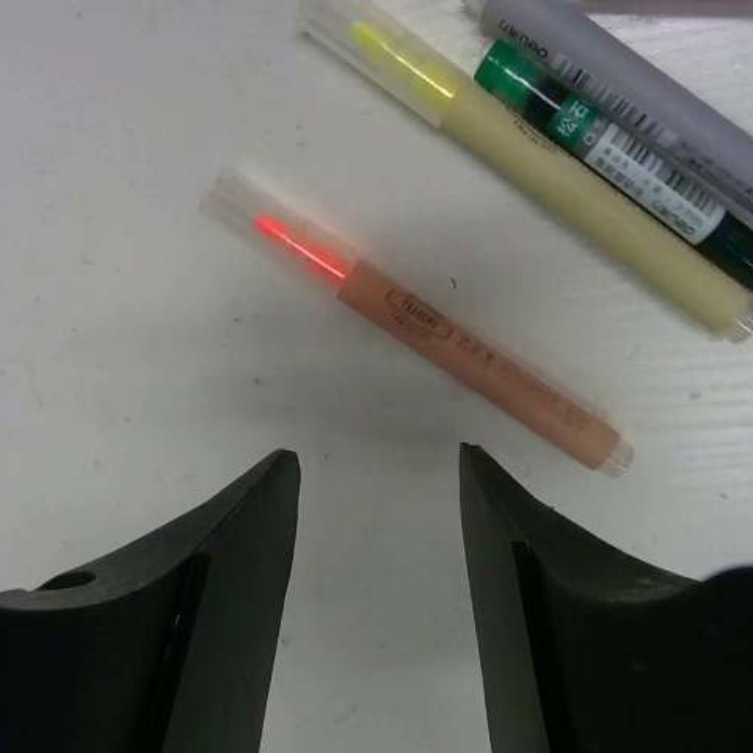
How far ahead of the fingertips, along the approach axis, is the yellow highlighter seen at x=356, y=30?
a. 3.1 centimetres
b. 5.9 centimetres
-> b
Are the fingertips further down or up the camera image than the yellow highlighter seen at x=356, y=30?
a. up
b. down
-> b
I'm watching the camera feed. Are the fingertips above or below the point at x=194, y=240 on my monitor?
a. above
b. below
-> b
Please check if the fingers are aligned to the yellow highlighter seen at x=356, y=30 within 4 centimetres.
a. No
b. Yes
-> a
